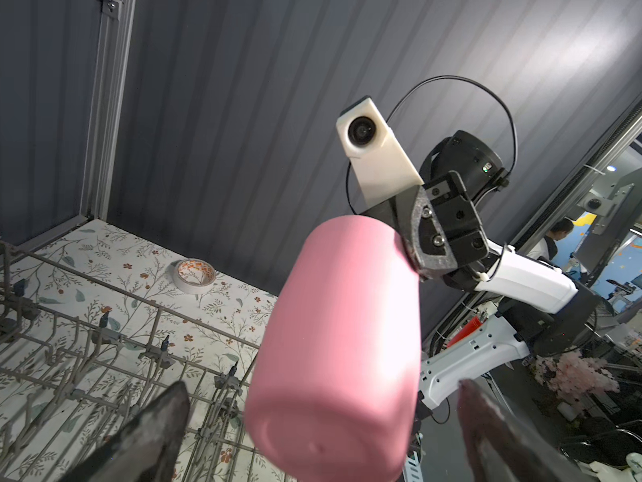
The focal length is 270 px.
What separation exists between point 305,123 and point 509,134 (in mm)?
455

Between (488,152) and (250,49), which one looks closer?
(488,152)

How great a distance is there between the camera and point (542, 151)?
2.023ft

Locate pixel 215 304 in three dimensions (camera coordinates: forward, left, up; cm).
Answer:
(62.1, 24.3, -13.6)

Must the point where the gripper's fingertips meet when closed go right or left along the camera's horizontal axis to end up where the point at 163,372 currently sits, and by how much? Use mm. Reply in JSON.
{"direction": "left", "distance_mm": 244}

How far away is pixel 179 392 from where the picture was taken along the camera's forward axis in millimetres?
88

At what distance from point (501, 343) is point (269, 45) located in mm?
658

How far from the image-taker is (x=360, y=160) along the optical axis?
8.51 inches

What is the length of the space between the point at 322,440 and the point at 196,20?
2.193 ft

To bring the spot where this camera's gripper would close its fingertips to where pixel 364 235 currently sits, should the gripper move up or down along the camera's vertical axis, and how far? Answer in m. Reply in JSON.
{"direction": "up", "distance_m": 0.053}

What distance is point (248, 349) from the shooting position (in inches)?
22.58

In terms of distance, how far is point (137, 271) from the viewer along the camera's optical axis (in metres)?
0.590

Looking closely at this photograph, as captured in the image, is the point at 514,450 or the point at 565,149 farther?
the point at 565,149

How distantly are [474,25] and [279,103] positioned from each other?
40.4cm

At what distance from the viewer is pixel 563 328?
15.09 inches

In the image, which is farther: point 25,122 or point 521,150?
point 521,150

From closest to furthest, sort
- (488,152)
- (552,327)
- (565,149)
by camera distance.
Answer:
1. (488,152)
2. (552,327)
3. (565,149)

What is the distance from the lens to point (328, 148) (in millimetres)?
616

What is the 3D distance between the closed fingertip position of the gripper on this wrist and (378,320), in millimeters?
35

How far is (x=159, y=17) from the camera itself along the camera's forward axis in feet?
1.693

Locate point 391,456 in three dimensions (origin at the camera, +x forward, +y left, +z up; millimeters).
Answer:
(88, -23, -66)

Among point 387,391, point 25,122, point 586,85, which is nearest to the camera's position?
point 387,391

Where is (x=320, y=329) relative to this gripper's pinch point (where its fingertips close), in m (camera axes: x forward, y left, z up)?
(0.007, 0.000, 0.020)

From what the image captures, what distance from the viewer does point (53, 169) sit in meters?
0.534

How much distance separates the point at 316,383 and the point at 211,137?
63.3cm

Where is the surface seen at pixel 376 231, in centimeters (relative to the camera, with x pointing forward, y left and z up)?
(15.0, -3.1, 0.5)

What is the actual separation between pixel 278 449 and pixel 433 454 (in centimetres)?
65.9
